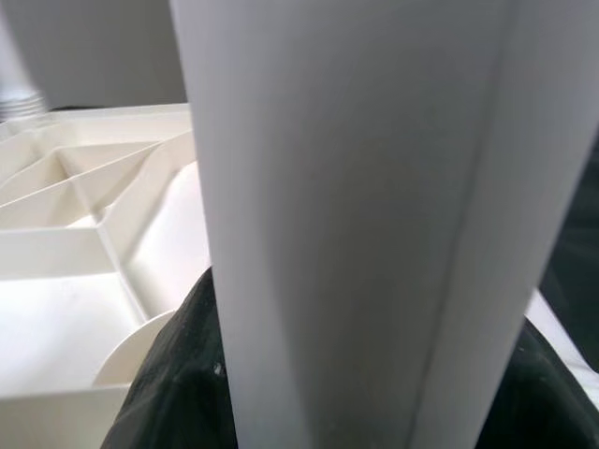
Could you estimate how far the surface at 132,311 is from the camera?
21 centimeters.

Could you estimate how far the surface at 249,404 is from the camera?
6 centimeters.

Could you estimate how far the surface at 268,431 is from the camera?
6 centimeters.

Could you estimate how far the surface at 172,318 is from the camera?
7 centimeters.

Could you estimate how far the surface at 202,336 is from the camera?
6 centimeters.

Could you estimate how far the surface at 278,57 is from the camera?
4 centimeters.

